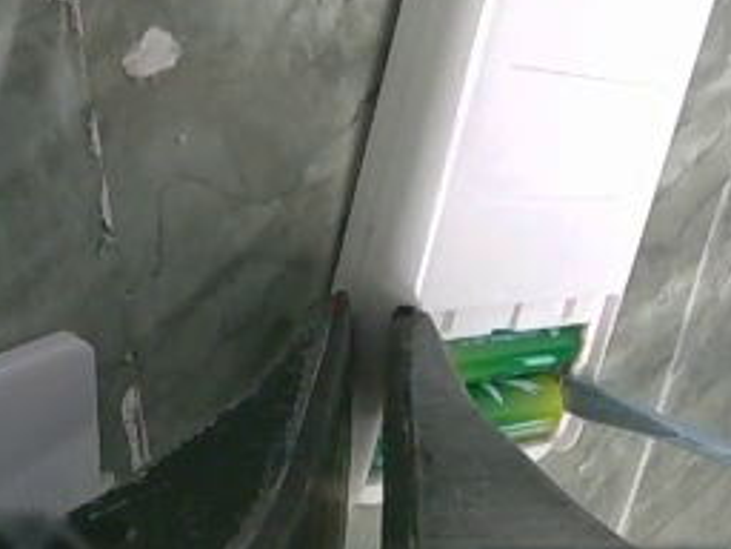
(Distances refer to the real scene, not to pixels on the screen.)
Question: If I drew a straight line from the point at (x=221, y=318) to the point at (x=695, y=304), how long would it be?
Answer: Approx. 4.9 inches

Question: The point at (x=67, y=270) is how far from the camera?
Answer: Approx. 5.1 inches

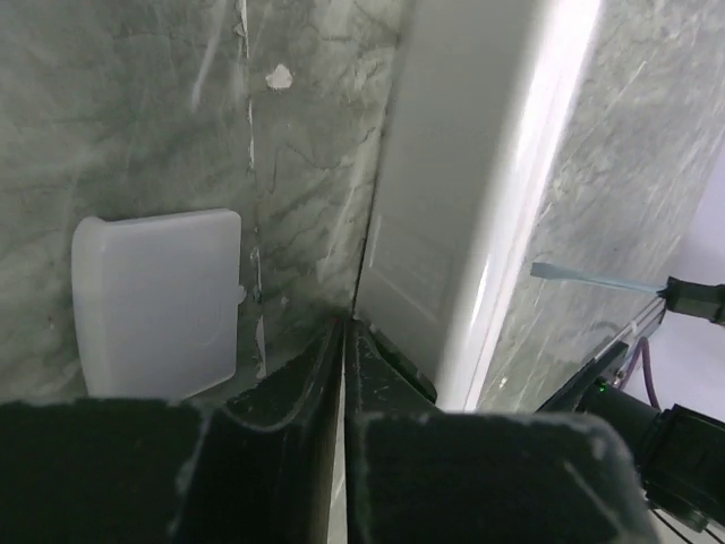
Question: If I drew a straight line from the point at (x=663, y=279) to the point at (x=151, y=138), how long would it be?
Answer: Approx. 24.7 inches

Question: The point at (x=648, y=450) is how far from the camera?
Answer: Approx. 14.8 inches

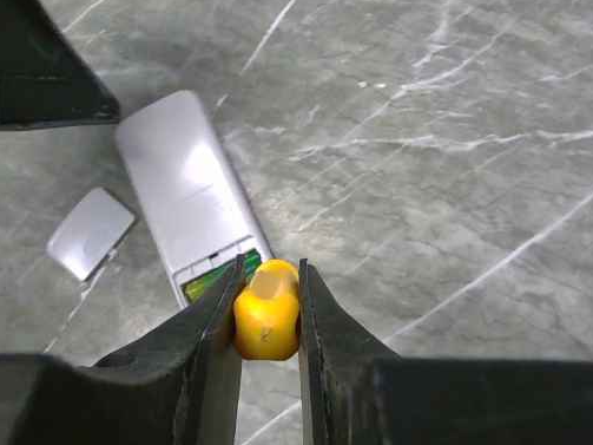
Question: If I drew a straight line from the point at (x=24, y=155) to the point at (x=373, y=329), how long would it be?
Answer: Approx. 9.6 inches

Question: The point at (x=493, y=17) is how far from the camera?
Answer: Approx. 10.5 inches

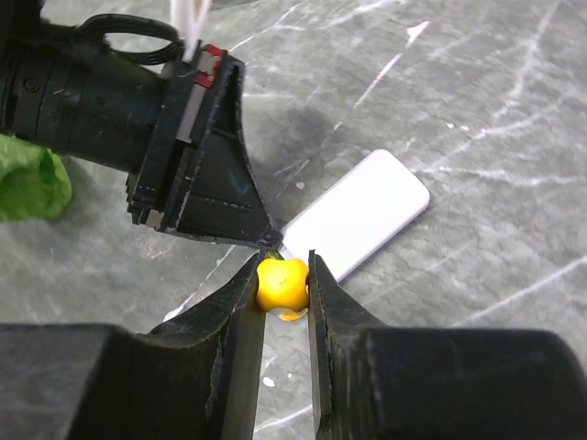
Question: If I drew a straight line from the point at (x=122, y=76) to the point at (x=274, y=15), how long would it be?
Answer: Approx. 8.0 inches

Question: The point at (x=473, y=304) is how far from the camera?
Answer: Approx. 9.3 inches

